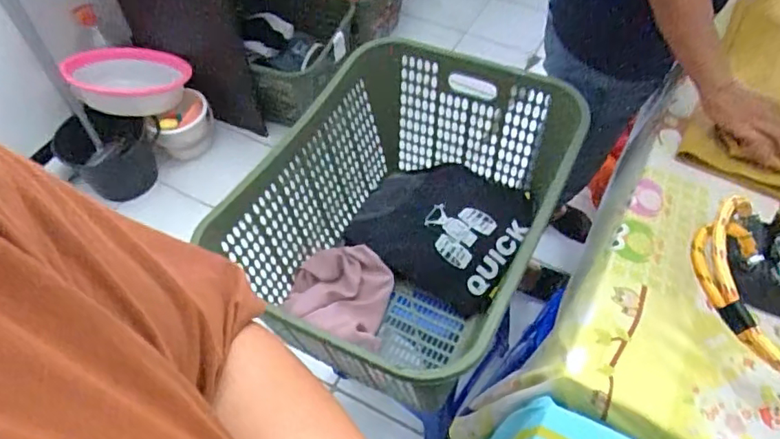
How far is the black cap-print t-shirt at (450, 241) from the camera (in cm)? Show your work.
Endpoints: (374, 189), (508, 268)
Actual size ≈ 29.5 cm
Size in pixels = √((508 - 374)² + (268 - 189)²) = 156 px
Focal length ≈ 540 px
Depth = focal length × actual size / size in pixels = 540 × 29.5 / 156 = 102.1 cm
